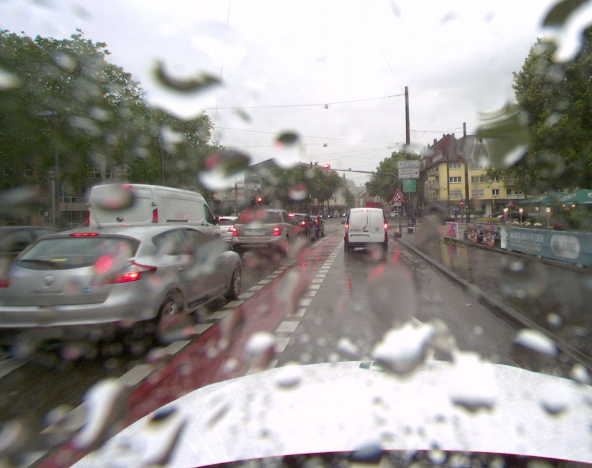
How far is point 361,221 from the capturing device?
14738 mm

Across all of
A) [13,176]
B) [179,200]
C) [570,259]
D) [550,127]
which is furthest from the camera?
[13,176]

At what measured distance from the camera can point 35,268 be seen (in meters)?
4.75

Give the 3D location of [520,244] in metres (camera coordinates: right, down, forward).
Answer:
(6.72, 0.34, 10.59)

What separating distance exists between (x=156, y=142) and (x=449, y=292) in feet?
210

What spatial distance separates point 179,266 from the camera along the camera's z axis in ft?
17.7

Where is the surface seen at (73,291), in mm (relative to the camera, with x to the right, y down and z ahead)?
(-2155, 559, 4638)

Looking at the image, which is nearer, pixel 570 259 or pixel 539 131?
pixel 570 259

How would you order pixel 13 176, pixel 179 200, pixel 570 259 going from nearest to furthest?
pixel 570 259 → pixel 179 200 → pixel 13 176

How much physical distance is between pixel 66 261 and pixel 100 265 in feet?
0.99

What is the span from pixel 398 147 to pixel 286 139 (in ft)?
34.1

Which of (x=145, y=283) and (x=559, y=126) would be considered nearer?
(x=145, y=283)

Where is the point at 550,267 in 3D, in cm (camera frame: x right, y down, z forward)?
(635, 87, 870)

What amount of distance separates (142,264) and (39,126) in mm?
52013

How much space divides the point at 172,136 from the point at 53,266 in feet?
203

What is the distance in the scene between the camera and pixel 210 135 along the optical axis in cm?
6809

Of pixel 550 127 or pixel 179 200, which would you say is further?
pixel 550 127

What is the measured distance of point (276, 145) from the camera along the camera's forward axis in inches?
1418

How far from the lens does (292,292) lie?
7.89 m

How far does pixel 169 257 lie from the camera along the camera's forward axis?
5.09 m

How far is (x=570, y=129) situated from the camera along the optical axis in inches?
1033

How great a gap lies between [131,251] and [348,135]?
28.5 meters

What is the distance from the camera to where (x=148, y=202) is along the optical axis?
12.4m
